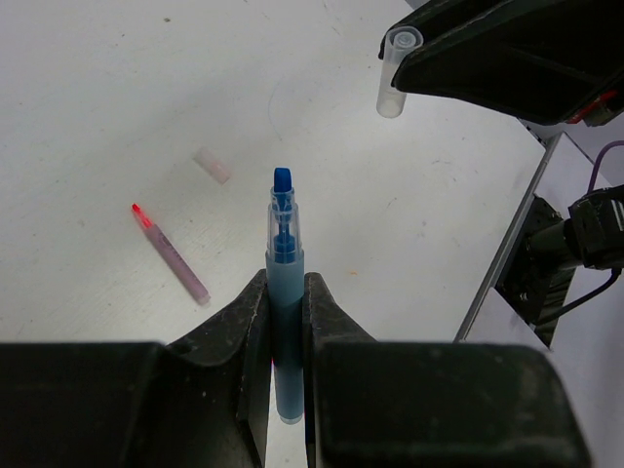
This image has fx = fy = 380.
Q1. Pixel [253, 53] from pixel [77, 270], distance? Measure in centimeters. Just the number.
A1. 31.2

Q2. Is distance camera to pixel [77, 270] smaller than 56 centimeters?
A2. yes

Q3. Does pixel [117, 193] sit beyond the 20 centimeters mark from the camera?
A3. yes

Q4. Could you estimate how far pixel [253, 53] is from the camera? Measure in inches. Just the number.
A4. 17.9

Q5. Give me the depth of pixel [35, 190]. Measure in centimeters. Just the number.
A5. 30.9

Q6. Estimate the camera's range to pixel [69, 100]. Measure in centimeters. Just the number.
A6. 34.4

